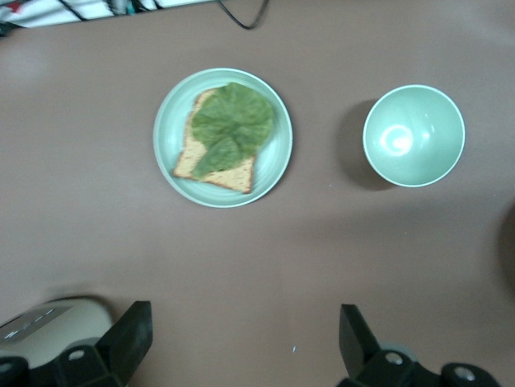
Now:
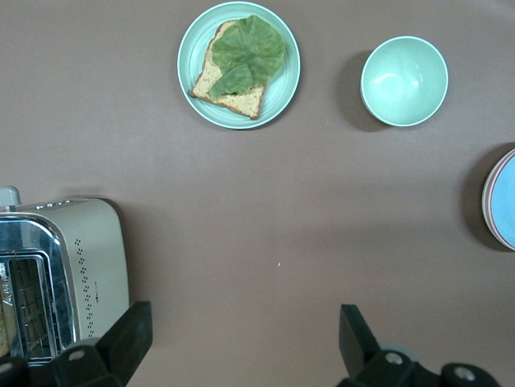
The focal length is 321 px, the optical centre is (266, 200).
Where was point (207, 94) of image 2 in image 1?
[191, 173]
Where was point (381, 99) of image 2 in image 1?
[389, 155]
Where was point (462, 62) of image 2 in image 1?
[477, 101]
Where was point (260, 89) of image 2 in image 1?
[250, 160]
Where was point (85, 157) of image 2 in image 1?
[67, 252]
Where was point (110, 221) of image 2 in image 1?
[101, 325]
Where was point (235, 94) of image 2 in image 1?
[222, 170]
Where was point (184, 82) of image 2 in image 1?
[165, 162]
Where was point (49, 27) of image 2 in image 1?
[16, 119]
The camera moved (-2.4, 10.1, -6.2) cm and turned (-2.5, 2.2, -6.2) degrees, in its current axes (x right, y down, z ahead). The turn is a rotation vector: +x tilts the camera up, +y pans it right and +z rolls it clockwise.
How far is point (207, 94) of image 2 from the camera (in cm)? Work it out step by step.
Same point in image 1: (191, 173)
Lens distortion: small
Corrected for the turn = (191, 173) rotated by (2.5, -2.2, 6.2) degrees = (182, 150)
Parallax in y = 150 − 94 = 56 px
Pixels from centre = 150 − 200 = -50 px
Depth = (focal length × move down − pixels from centre × move ahead) / parallax = (321 × 10.1 − (-50) × (-6.2)) / 56 = (3242.1 − 310) / 56 = 2932.1 / 56 = 52.4 cm
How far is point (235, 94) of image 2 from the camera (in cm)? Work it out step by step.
Same point in image 1: (222, 170)
Lens distortion: small
Corrected for the turn = (222, 170) rotated by (2.5, -2.2, 6.2) degrees = (213, 150)
Parallax in y = 150 − 94 = 56 px
Pixels from centre = 150 − 200 = -50 px
Depth = (focal length × move down − pixels from centre × move ahead) / parallax = (321 × 10.1 − (-50) × (-6.2)) / 56 = (3242.1 − 310) / 56 = 2932.1 / 56 = 52.4 cm
